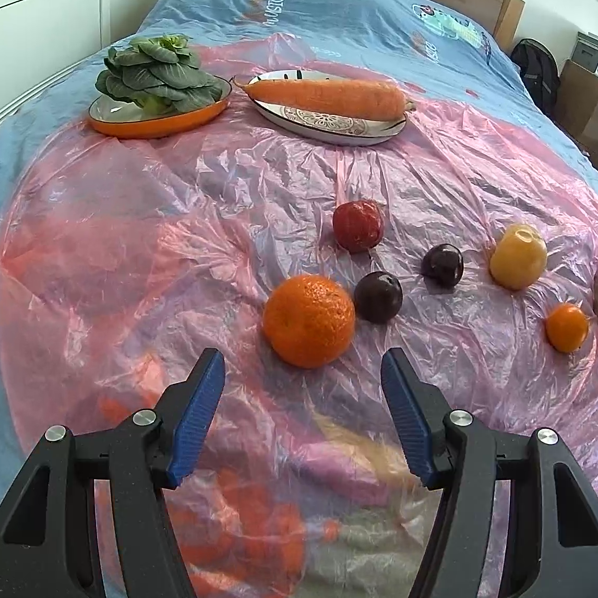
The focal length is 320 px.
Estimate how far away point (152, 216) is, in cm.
18.4
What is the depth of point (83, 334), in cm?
12.9
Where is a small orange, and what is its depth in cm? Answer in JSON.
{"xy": [566, 327], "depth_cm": 17.7}
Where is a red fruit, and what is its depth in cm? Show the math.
Location: (357, 225)
Edge pixels: (354, 200), (363, 252)
Apparent size = sqrt((363 - 354)**2 + (252 - 200)**2) = 53 px
True size ~ 3.4 cm
Depth = focal length * true size / apparent size = 320 * 3.4 / 53 = 20.5 cm
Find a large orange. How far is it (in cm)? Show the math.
Location: (308, 320)
Edge pixels: (275, 352), (344, 288)
Apparent size = sqrt((344 - 275)**2 + (352 - 288)**2) = 94 px
True size ~ 4.5 cm
Depth = focal length * true size / apparent size = 320 * 4.5 / 94 = 15.3 cm
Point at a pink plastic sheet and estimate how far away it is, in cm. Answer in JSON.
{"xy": [142, 243], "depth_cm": 16.8}
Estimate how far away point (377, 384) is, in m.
0.152
